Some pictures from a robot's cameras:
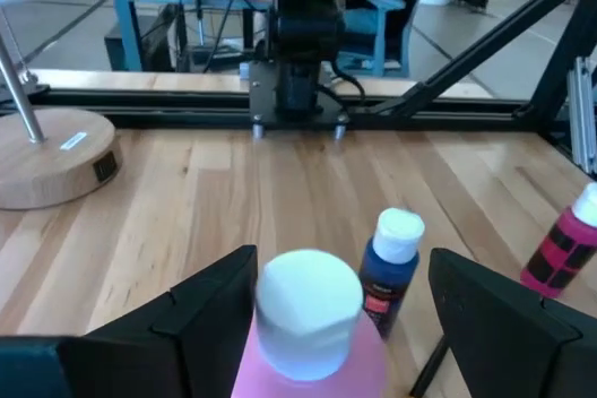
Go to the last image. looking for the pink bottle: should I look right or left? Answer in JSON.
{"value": "right"}
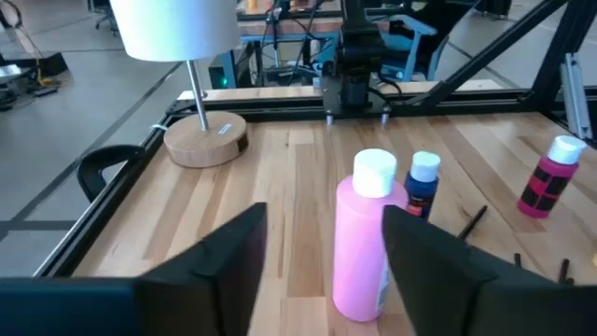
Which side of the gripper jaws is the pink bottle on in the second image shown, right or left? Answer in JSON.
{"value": "right"}
